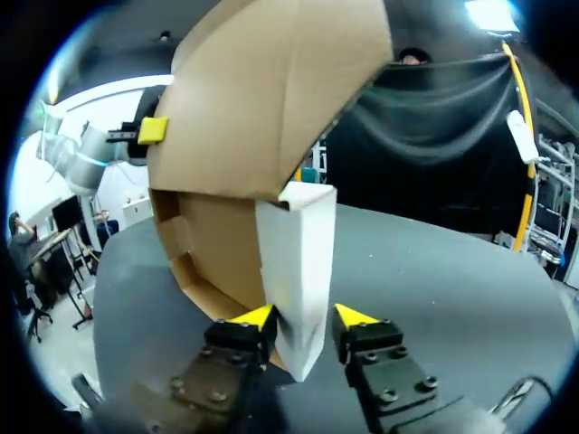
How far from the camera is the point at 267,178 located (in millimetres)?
69

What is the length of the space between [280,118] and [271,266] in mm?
73

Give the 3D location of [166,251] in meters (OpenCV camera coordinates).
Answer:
(-0.172, 0.025, 0.193)

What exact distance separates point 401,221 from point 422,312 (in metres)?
0.343

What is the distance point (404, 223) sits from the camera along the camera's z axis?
445mm

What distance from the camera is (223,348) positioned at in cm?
6.5

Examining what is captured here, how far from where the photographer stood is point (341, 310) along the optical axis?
99 millimetres

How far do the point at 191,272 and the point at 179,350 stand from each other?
0.116 m

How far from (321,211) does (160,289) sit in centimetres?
26.9

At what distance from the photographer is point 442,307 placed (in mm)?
172

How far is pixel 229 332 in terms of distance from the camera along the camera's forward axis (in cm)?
7.0

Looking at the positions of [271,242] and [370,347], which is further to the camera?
[271,242]

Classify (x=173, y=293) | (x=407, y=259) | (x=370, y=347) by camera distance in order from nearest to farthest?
(x=370, y=347) < (x=173, y=293) < (x=407, y=259)

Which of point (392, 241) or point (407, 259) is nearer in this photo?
point (407, 259)

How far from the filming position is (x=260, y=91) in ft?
0.207

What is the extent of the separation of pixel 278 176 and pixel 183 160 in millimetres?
83

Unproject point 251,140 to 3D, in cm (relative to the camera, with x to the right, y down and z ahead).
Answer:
(-2.1, -3.8, 7.0)

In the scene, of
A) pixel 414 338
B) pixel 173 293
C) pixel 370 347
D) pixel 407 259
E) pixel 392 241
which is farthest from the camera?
pixel 392 241

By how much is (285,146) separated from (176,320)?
0.219 meters

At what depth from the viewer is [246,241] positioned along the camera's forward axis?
0.149 metres

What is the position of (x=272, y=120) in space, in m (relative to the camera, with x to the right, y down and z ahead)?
(-0.011, -0.043, 0.063)

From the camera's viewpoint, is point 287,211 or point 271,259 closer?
point 287,211

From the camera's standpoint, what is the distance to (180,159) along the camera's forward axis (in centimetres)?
10.3
